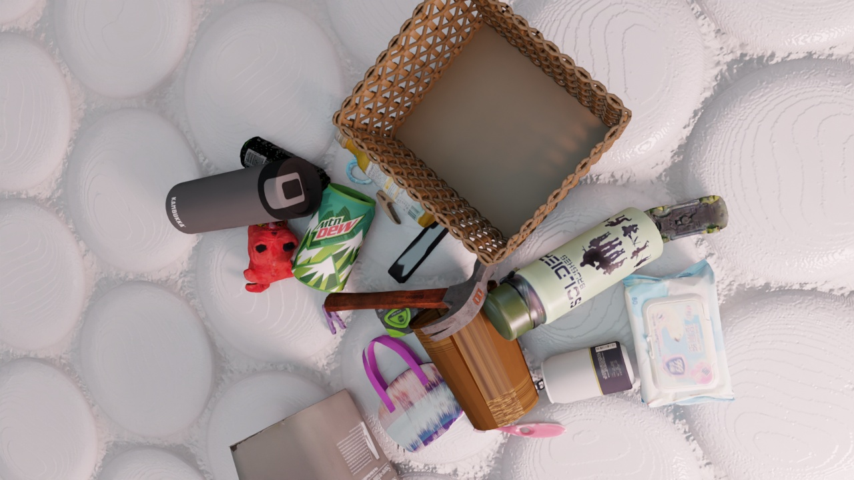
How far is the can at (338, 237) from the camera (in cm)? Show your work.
Opposite edges: (354, 189), (312, 288)
Real size across the view ≈ 15.7 cm
Size in pixels = √((354 - 312)² + (288 - 189)²) = 108 px
Focal length ≈ 610 px
Distance = focal length × real size / size in pixels = 610 × 15.7 / 108 = 88.7 cm
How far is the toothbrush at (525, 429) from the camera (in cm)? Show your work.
Opposite edges: (495, 430), (565, 430)
Real size across the view ≈ 10.1 cm
Size in pixels = 565 - 495 = 70 px
Distance = focal length × real size / size in pixels = 610 × 10.1 / 70 = 88.0 cm
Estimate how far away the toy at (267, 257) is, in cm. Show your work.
Opposite edges: (264, 223), (264, 290)
Real size across the view ≈ 10.4 cm
Size in pixels = 290 - 223 = 67 px
Distance = focal length × real size / size in pixels = 610 × 10.4 / 67 = 94.7 cm
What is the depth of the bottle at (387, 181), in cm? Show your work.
Opposite edges: (336, 138), (430, 225)
Real size across the view ≈ 18.2 cm
Size in pixels = √((430 - 336)² + (225 - 138)²) = 128 px
Distance = focal length × real size / size in pixels = 610 × 18.2 / 128 = 86.7 cm
